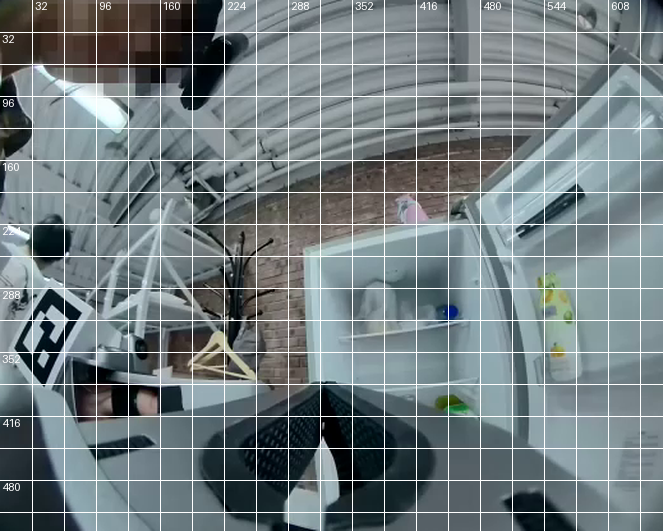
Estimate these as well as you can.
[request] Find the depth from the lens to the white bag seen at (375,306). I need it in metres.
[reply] 0.69 m
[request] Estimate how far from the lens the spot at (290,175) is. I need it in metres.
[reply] 1.48 m
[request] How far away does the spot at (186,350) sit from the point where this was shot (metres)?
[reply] 1.24 m
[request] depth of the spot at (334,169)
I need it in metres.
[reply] 1.44 m
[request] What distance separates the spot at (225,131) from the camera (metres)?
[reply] 1.24 m
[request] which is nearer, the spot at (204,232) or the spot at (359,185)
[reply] The spot at (359,185)
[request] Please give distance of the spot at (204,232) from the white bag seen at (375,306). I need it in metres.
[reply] 1.80 m
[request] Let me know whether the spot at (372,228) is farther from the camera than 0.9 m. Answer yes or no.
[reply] Yes
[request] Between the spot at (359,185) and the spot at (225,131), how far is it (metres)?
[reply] 1.13 m
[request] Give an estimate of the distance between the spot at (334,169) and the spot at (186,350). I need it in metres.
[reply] 1.86 m
